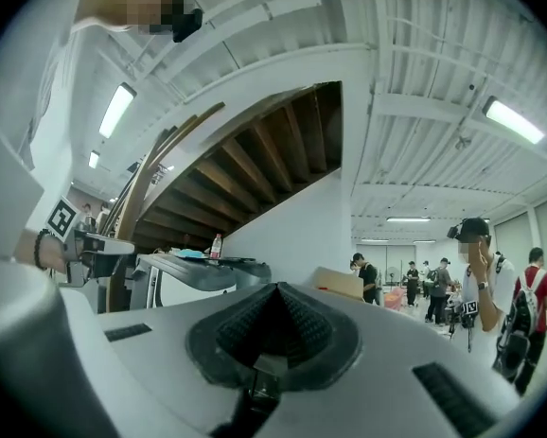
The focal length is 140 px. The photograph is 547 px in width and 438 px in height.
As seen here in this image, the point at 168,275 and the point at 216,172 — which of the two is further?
the point at 216,172

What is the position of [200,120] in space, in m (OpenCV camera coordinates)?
(-0.653, -0.857, 1.030)

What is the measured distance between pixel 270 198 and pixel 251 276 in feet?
3.223

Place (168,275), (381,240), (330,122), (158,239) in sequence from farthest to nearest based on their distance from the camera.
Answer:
(381,240), (158,239), (330,122), (168,275)

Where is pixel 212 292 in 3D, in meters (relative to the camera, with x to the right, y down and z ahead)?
(-0.345, 0.418, 0.734)

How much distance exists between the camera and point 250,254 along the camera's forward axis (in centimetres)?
192.5

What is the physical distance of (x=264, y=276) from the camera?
4.717 feet

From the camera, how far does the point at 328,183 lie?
73.88 inches

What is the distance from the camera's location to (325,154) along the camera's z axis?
1.628 m

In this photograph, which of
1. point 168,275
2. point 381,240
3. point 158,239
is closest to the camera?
point 168,275

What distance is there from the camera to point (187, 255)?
35.02 inches

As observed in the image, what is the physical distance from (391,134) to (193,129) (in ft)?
6.780

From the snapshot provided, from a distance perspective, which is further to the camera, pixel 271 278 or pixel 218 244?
pixel 271 278

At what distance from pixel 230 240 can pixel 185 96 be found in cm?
188.4

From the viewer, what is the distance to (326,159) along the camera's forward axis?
1723mm

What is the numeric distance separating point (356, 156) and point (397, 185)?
139.4 centimetres

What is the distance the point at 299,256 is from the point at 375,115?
1689mm

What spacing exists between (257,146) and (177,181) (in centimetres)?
73.3

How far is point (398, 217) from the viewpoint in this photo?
2.826 metres

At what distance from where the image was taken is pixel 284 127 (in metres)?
1.068

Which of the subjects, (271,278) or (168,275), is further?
(271,278)

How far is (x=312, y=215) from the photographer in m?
1.847

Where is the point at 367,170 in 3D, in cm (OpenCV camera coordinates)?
(144.0, -73.2, 188.1)
